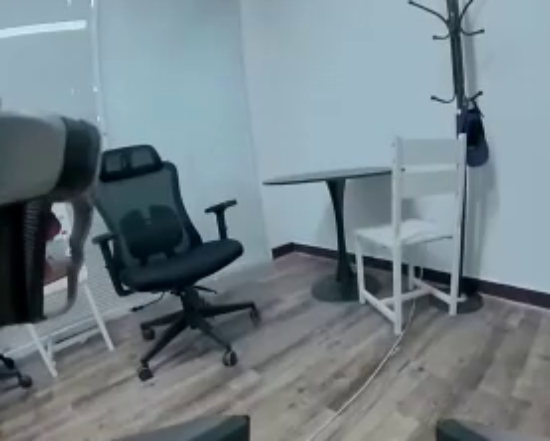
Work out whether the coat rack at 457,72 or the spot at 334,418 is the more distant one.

The coat rack at 457,72

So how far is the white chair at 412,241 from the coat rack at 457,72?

80 cm

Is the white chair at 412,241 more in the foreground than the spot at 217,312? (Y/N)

Y

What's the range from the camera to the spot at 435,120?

143 cm

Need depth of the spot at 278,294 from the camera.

183 cm

